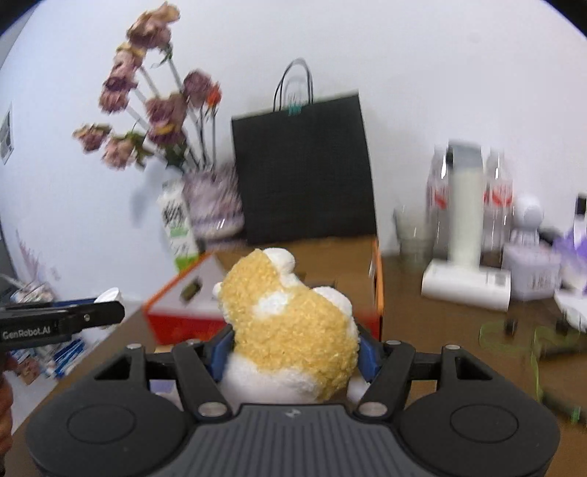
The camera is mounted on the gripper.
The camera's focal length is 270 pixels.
Estimate the distance from the camera to point (163, 150). Measure in mm.
Answer:
502 mm
Point (249, 273) or point (302, 37): which one is nearer the camera?
Answer:
point (249, 273)
For this photo, is point (81, 165) or point (323, 138) closer to the camera?
Answer:
point (323, 138)
What's the camera's distance to point (448, 357)? Measure in mm.
Answer:
78 mm
How far off is point (436, 55) from whoever took this picture? Measure in mm.
Answer:
383 mm
Checking: how far is point (436, 55) from point (163, 150)? Measure in mm.
Answer:
617 mm
